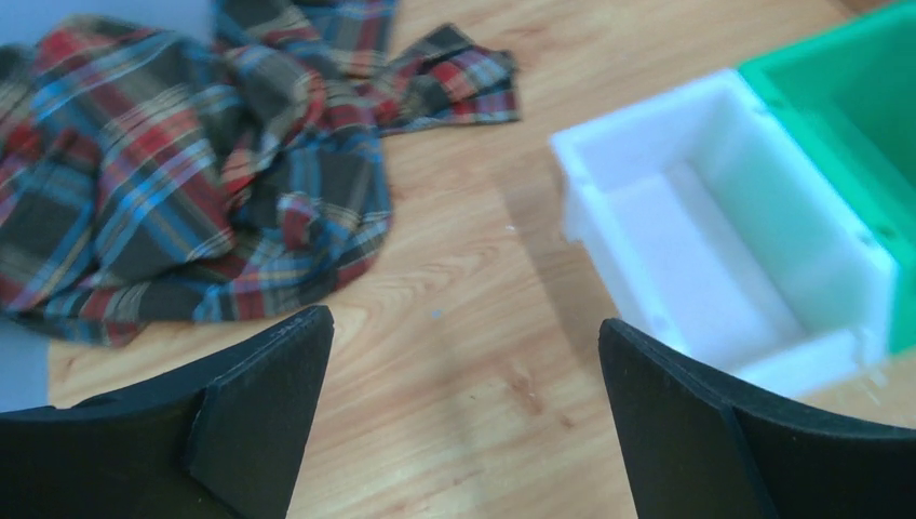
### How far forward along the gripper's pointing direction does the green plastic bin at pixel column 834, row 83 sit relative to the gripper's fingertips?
22.1 cm

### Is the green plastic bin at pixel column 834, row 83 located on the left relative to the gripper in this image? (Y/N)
N

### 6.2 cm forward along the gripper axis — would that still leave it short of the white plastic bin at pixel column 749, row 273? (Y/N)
Y

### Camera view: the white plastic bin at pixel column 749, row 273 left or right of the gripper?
right

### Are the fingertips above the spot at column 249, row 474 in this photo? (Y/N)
Y

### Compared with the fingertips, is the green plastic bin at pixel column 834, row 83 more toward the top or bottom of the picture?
top

